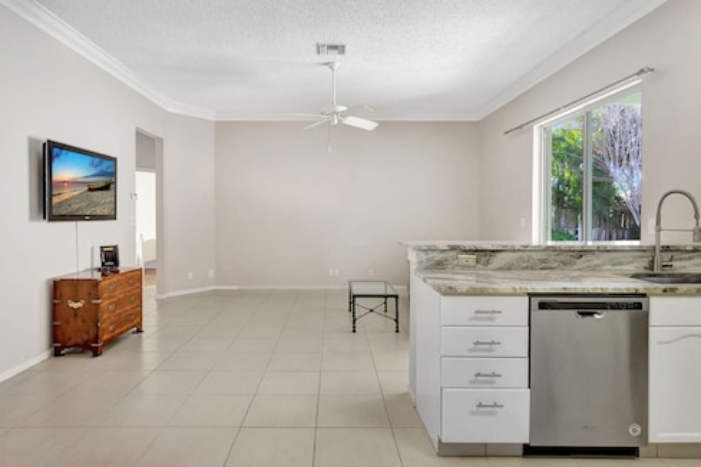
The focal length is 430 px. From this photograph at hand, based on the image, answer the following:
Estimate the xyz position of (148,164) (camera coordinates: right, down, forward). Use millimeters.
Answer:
(-4268, -1469, 8840)

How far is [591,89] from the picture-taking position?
4.12 metres

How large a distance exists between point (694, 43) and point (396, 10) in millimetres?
2094

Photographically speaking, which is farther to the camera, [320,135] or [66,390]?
[320,135]

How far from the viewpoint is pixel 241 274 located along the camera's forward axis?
7.24 m

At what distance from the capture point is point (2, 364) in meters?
3.13

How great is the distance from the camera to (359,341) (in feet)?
14.2

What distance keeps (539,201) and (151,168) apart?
7238 millimetres

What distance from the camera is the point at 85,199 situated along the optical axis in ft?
13.3

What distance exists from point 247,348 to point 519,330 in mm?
2629

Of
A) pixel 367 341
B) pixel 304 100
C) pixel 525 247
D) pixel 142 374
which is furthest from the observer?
pixel 304 100

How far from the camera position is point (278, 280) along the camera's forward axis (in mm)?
7285

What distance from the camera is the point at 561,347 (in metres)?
2.26

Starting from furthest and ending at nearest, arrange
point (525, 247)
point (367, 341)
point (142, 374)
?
point (367, 341), point (142, 374), point (525, 247)

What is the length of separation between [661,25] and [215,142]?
602cm

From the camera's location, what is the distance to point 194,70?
4.98 metres

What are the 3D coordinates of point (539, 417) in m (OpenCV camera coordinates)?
(0.95, 0.93, 2.27)

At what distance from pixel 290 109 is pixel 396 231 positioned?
8.78ft

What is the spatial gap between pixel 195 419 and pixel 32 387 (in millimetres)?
1403

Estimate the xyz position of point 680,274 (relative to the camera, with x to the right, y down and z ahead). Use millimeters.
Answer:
(2010, 246, 2757)

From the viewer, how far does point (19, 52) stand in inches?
128

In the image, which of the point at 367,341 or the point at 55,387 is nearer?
the point at 55,387

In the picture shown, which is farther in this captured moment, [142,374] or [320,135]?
[320,135]
